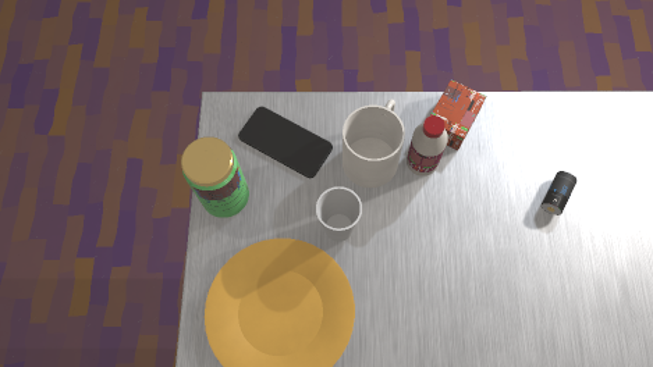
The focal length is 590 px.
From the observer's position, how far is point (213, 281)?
0.86m

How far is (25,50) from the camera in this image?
1.80 meters

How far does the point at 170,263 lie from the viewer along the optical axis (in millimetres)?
1549

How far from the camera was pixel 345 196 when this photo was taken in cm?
85.0

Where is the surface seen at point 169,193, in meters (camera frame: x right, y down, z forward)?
(-0.432, 0.028, 1.621)

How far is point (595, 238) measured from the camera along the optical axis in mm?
890

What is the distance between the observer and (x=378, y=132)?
93.4cm

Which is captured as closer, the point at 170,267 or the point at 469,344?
the point at 469,344

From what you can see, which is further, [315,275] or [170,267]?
[170,267]

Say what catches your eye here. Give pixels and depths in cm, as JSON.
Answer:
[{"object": "jar", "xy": [215, 177], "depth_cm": 78.2}, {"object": "cup", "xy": [339, 211], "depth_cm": 90.1}, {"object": "box", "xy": [458, 111], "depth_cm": 91.9}, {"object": "phone", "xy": [286, 142], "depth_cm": 95.0}]

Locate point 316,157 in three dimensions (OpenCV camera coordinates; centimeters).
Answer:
(-1.6, -4.2, 93.9)

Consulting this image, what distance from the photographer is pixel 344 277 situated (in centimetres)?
85.9

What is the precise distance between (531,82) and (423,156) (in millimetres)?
1013

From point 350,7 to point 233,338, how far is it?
4.205 ft

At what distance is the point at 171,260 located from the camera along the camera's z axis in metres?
1.55

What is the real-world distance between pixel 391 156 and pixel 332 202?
0.370 feet

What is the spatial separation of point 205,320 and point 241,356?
0.239ft
